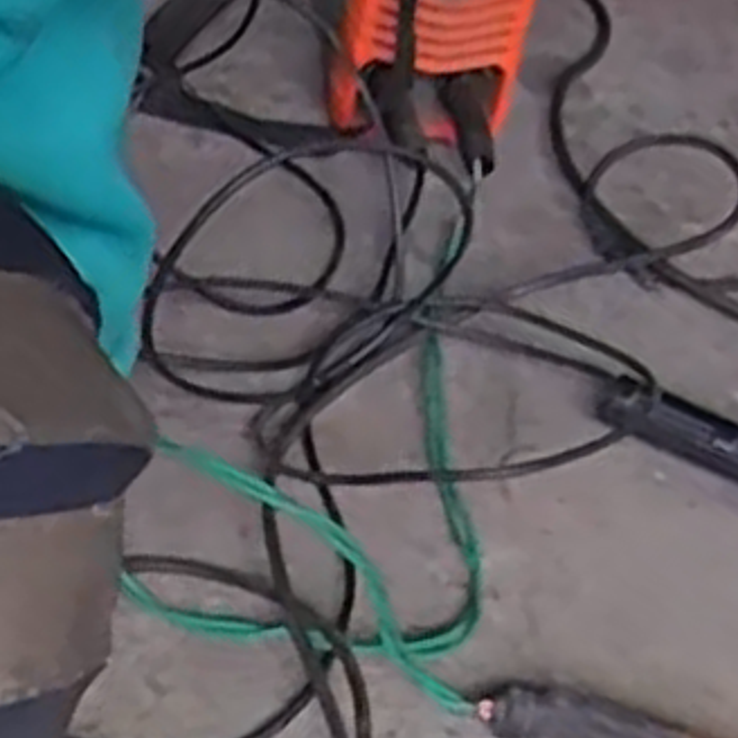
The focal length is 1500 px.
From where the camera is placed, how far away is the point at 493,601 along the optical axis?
66.6cm

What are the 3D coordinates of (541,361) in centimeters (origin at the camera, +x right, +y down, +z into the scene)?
(8.3, -0.4, 75.4)

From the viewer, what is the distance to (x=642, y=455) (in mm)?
746

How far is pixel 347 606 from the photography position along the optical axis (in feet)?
2.062

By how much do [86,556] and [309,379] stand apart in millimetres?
534

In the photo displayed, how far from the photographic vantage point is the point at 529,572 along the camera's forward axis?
2.305 feet

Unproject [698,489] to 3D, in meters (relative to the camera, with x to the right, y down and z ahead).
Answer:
(0.156, 0.058, 0.747)

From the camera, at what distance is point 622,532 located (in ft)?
2.389

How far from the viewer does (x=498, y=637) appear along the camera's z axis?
65.9 centimetres

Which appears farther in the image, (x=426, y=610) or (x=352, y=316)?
(x=352, y=316)

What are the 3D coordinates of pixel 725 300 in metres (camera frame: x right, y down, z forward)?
(0.189, -0.037, 0.833)

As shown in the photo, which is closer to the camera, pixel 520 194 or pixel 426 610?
pixel 426 610

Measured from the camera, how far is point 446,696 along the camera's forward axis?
2.033 ft

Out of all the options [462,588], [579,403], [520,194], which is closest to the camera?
[462,588]

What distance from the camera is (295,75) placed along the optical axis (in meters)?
0.926

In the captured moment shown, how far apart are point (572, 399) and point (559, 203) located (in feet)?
0.521

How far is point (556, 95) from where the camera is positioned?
957mm

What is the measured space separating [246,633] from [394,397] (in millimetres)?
177

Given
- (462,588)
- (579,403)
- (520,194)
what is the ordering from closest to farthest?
(462,588) < (579,403) < (520,194)

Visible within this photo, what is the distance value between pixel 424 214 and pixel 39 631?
2.194 ft

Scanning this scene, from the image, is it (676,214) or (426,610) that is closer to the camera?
(426,610)

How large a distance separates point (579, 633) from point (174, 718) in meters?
0.192

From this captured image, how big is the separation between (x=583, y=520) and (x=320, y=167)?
269 millimetres
